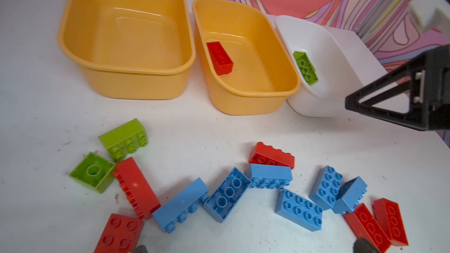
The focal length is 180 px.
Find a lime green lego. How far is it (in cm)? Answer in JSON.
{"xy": [125, 138], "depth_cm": 21.9}
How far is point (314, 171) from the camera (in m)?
0.322
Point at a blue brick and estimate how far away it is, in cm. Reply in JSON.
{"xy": [297, 209], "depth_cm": 25.4}
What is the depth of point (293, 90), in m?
0.300
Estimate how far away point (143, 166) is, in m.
0.242
